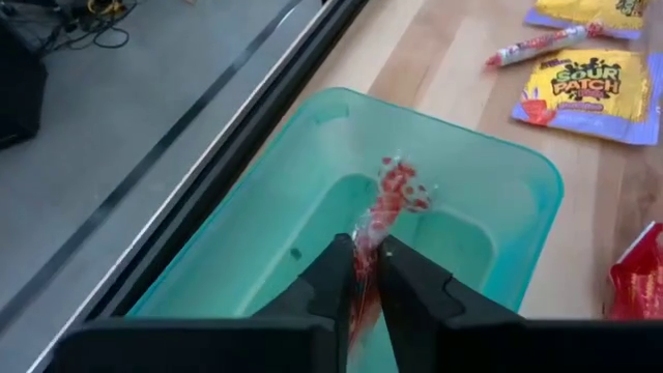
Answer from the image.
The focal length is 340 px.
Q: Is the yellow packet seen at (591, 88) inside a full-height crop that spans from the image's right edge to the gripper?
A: yes
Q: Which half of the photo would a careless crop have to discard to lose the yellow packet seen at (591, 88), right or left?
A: right
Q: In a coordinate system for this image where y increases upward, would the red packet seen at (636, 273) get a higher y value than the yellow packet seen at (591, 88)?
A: no
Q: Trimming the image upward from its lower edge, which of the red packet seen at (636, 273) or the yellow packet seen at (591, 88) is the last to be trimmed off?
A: the yellow packet
